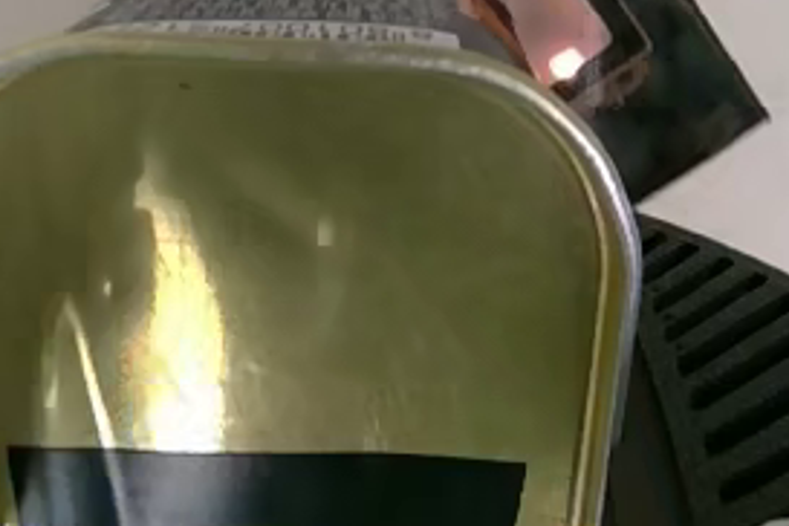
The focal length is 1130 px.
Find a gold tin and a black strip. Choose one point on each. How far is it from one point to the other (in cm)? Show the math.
Gold tin: at (258, 310), depth ≈ 9.2 cm
Black strip: at (79, 492), depth ≈ 9.5 cm
Difference in the image plane ≈ 2.2 cm
Depth difference = 9.5 - 9.2 = 0.3 cm
Distance = √(difference in the image plane² + depth difference²) = √(2.2² + 0.3²) = 2.2 cm
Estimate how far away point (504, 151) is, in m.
0.088
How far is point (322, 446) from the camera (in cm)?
9.5
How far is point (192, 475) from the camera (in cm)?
9.5
